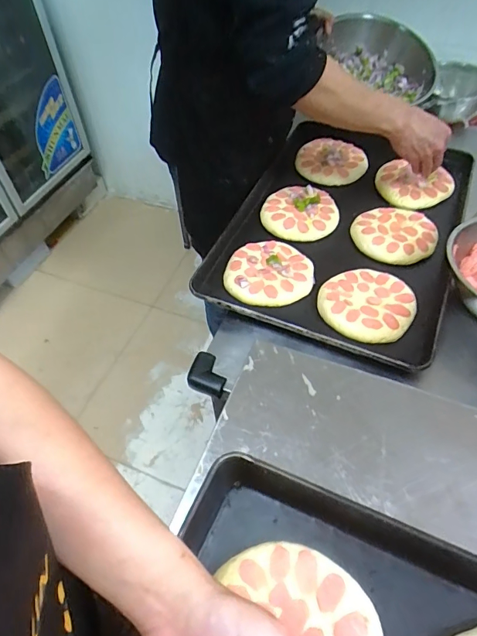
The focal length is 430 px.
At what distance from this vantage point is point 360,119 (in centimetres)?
73.6

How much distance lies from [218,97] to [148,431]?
3.456ft

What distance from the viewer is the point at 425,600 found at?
15.11 inches

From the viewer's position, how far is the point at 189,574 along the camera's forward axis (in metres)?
0.261

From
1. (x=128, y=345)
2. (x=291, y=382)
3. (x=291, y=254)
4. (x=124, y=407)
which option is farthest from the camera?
(x=128, y=345)

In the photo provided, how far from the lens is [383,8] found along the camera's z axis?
3.888ft

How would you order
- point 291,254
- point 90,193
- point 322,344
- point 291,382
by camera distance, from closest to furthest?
point 291,382
point 322,344
point 291,254
point 90,193

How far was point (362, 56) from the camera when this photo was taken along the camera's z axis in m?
1.044

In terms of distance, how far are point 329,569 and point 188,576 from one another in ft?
0.593

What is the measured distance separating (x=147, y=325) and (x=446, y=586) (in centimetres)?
147.7

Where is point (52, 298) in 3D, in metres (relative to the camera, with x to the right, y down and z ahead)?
(-0.784, -0.084, 1.805)

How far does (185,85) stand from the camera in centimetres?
77.9

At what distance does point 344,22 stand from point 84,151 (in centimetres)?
133.4

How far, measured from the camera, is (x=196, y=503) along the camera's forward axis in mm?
398

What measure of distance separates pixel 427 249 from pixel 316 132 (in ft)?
1.334

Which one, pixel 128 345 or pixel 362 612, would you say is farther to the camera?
pixel 128 345

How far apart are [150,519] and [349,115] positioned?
2.263 ft

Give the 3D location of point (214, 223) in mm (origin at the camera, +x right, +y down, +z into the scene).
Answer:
(-63, -249, 1126)

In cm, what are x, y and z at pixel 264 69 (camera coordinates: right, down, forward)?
(3.9, -37.1, 63.7)

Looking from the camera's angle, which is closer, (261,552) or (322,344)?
(261,552)

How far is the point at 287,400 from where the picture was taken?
1.655 ft

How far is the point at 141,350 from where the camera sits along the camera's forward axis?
164.8cm

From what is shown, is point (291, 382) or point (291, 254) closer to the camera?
point (291, 382)
